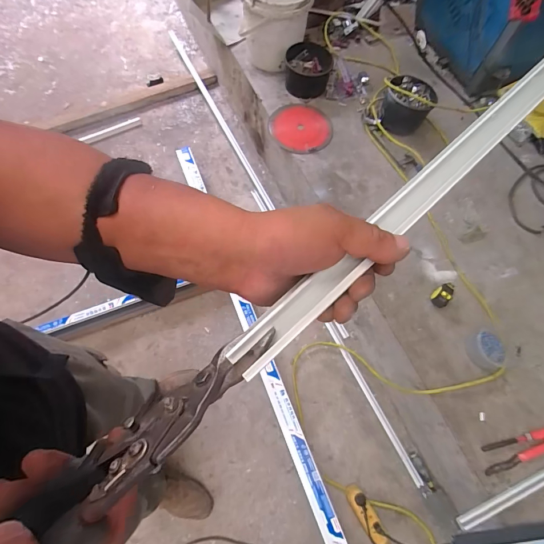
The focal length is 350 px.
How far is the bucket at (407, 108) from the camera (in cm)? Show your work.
Edges: (407, 74), (407, 136)
Actual size ≈ 20.2 cm
Apparent size = 136 − 74 = 62 px
Depth = focal length × actual size ÷ apparent size = 350 × 20.2 ÷ 62 = 114.0 cm
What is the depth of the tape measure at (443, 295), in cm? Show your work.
Edges: (442, 284), (442, 308)
Actual size ≈ 6.4 cm
Apparent size = 308 − 284 = 24 px
Depth = focal length × actual size ÷ apparent size = 350 × 6.4 ÷ 24 = 93.3 cm
